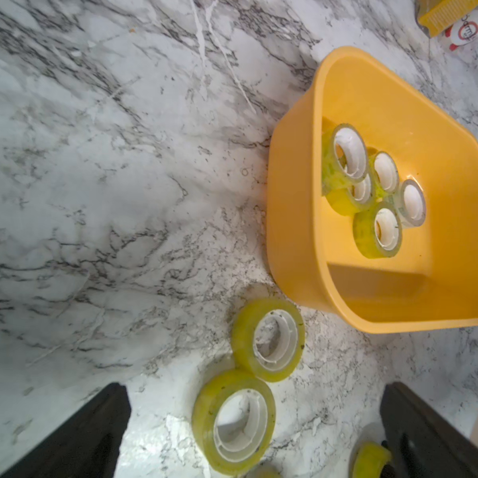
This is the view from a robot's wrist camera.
[INFO] TCP correction for the storage box near (294, 198): Right 2.5 centimetres and up 4.2 centimetres
[INFO] forward gripper travel left to the storage box near (294, 198): 7.9 centimetres
